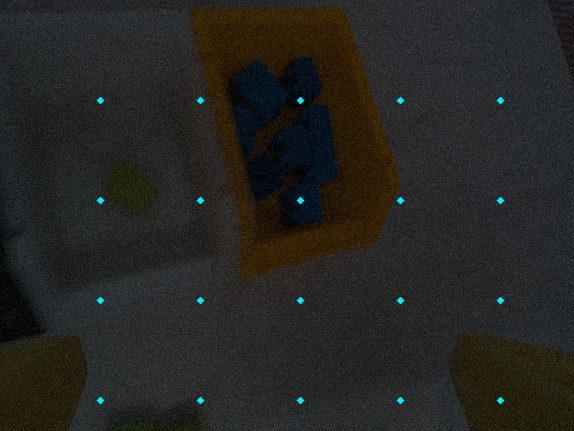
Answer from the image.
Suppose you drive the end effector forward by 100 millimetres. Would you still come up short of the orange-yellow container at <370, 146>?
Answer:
Yes
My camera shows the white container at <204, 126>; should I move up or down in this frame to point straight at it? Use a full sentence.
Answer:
For the jaws to point directly at the white container at <204, 126>, the camera frame direction is up.
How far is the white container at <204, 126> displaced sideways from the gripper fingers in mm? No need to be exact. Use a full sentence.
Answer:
The TCP must translate sideways to align with the white container at <204, 126>, by 37 millimetres left.
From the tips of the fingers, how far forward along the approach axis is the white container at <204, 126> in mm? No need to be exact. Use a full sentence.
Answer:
The approach-axis offset between the TCP and the white container at <204, 126> is 161 millimetres.
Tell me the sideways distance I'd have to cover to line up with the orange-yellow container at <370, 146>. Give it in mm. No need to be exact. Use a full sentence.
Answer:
Seen from the wrist camera, the orange-yellow container at <370, 146> is offset from the fingertips by 77 millimetres right.
